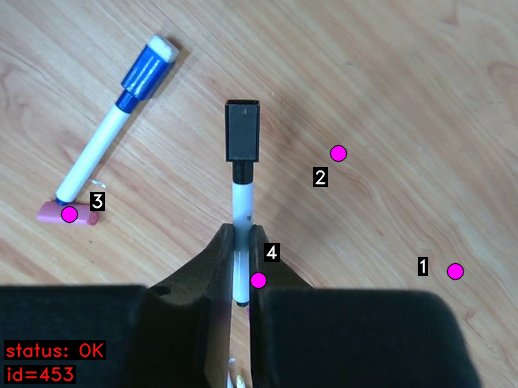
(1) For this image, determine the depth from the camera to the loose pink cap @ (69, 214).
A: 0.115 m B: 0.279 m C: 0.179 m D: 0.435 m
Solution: C
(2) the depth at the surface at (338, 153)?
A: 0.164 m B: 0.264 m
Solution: A
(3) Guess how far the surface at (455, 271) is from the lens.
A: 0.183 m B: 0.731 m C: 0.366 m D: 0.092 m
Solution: A
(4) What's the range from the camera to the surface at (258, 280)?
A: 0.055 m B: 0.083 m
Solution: B
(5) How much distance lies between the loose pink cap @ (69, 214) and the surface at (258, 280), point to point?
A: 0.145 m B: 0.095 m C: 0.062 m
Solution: A
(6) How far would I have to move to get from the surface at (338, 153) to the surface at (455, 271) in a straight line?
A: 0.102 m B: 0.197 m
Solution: A
